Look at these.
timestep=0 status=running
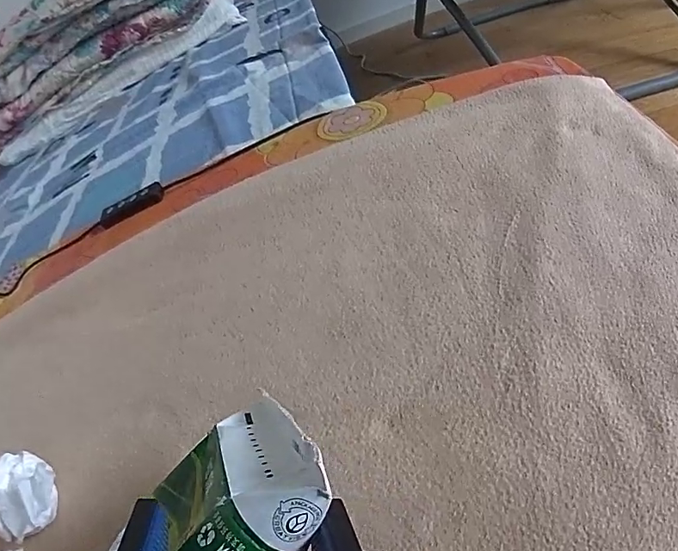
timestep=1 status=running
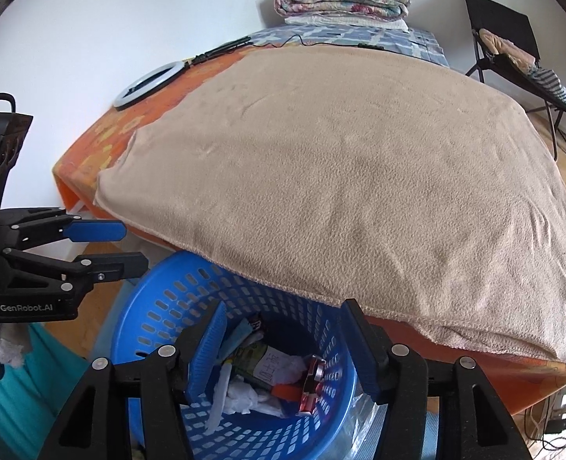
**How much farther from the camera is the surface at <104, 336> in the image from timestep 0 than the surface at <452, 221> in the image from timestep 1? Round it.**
16 cm.

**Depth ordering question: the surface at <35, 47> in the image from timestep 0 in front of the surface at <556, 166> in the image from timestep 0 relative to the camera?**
No.

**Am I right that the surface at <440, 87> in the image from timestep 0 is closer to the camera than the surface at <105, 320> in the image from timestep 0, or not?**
No.

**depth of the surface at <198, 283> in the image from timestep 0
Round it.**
Roughly 32 cm.

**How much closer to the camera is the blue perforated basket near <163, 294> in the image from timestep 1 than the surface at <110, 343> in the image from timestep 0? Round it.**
5 cm.

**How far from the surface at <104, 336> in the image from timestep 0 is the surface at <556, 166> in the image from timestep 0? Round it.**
Roughly 30 cm.

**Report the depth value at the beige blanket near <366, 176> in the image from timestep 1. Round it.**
Roughly 20 cm.

